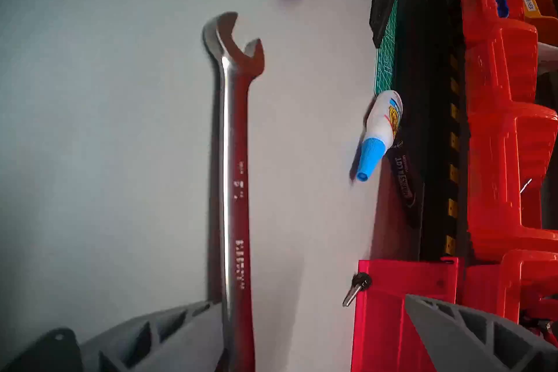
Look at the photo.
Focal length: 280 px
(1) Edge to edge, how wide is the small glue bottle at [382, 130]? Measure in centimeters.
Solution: approx. 2.7cm
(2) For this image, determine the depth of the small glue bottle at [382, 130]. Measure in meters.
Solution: approx. 0.226m
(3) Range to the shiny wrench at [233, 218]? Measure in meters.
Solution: approx. 0.107m
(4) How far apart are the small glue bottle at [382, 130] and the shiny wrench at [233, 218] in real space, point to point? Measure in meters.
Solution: approx. 0.163m
